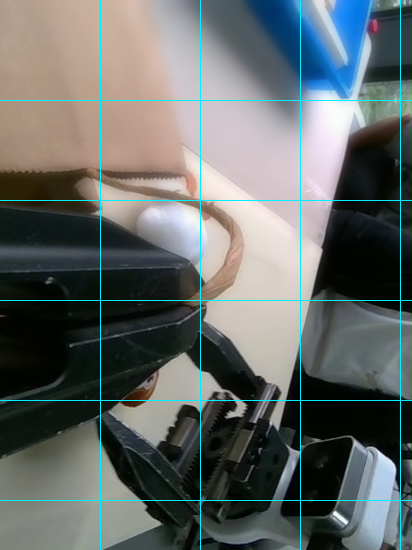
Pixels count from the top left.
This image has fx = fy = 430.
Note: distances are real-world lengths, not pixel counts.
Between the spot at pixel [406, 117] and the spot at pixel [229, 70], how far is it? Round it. About 0.99 m.
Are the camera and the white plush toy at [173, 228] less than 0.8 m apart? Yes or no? Yes.
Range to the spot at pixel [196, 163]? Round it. About 0.43 m.
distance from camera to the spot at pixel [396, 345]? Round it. About 0.88 m.
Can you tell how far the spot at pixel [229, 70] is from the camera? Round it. About 0.44 m.
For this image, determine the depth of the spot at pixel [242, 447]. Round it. About 0.22 m.
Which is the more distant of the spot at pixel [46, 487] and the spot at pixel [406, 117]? The spot at pixel [406, 117].
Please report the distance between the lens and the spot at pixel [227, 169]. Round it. About 0.47 m.
